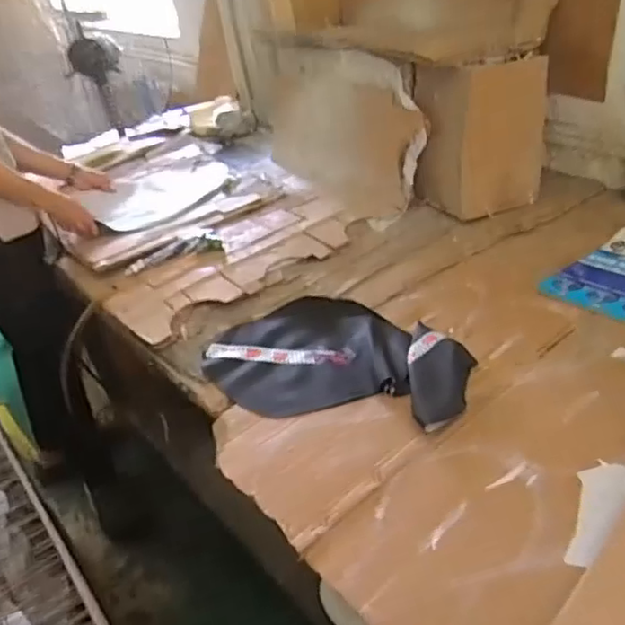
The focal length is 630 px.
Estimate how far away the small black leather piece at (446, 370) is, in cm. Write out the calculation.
Endpoints: (425, 325), (425, 431)
Physical size ~ 18.9 cm
Apparent size = 431 - 325 = 106 px
Depth = focal length * physical size / apparent size = 630 * 18.9 / 106 = 112.3 cm
